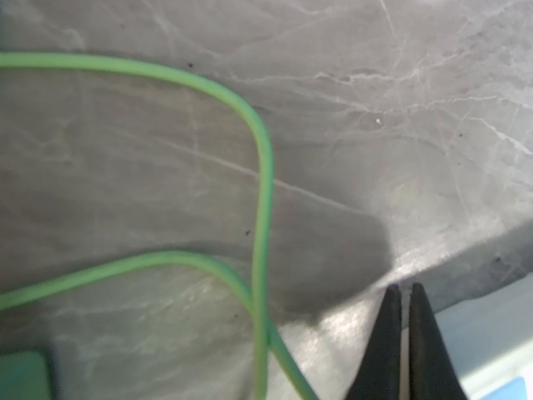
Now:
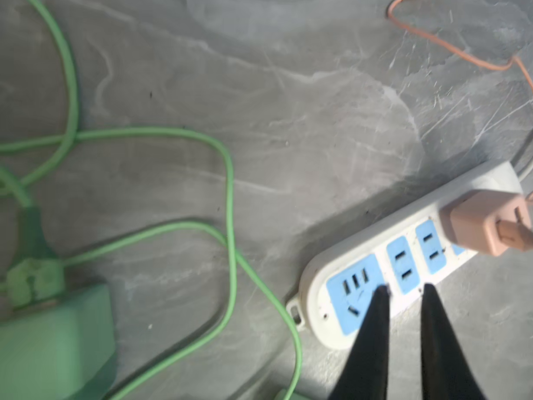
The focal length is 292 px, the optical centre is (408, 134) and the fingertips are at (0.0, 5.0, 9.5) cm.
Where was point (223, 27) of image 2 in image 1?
out of view
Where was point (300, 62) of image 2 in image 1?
out of view
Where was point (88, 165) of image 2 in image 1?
[5, 123]
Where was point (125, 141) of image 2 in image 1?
[74, 79]
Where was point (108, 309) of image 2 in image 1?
[45, 392]
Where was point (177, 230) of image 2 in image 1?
[171, 265]
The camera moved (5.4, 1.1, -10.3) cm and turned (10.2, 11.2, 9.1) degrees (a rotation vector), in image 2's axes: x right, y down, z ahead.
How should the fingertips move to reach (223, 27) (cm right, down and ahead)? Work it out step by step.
Match in image 1: out of view, so can't triangulate
Depth ≈ 19.4 cm
Right of the camera ≈ -12.2 cm
Down from the camera ≈ -6.7 cm
From the fingertips = (right, down, depth) − fingertips = (-12.2, -6.7, 19.4) − (0.0, 5.0, 9.5) = (-12.2, -11.7, 9.9) cm
Would closing now pinch that exact spot? no
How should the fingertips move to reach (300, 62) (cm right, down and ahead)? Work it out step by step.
Match in image 1: out of view, so can't triangulate
Depth ≈ 21.4 cm
Right of the camera ≈ -7.9 cm
Down from the camera ≈ -4.9 cm
From the fingertips = (right, down, depth) − fingertips = (-7.9, -4.9, 21.4) − (0.0, 5.0, 9.5) = (-7.9, -9.9, 11.9) cm
Would closing now pinch that exact spot? no
